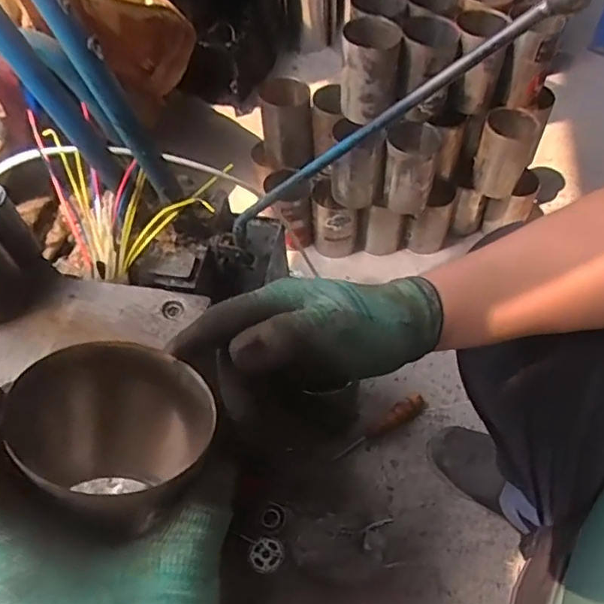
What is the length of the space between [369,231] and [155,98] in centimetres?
48.4

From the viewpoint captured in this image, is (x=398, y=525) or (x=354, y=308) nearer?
(x=354, y=308)

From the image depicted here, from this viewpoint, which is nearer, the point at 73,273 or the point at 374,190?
the point at 73,273

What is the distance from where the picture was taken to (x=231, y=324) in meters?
0.346

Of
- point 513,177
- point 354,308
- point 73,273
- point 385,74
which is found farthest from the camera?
point 513,177

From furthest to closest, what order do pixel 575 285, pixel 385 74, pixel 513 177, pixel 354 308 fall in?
pixel 513 177 > pixel 385 74 > pixel 575 285 > pixel 354 308

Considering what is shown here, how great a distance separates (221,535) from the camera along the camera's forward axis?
9.93 inches

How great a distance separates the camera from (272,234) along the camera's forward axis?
2.738 ft

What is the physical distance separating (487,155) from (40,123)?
701 millimetres

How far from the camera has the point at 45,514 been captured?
234mm

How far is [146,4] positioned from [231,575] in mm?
879

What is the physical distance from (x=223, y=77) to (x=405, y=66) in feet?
2.002

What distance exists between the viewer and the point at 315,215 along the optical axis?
1094 mm

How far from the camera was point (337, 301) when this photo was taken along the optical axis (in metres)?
0.333

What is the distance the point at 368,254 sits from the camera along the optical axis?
114.3 centimetres

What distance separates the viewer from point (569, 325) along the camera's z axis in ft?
1.336

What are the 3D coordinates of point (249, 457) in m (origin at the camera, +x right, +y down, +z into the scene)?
(-0.077, 0.240, 0.843)

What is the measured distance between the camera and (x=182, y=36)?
3.502 feet

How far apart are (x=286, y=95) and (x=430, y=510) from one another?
758 millimetres

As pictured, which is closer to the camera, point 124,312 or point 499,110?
point 124,312

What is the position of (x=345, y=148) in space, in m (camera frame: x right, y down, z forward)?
(0.045, -0.143, 0.546)

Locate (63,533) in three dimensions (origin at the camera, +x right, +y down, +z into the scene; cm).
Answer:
(-9.7, 9.6, 23.3)

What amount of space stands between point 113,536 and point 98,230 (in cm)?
45.7
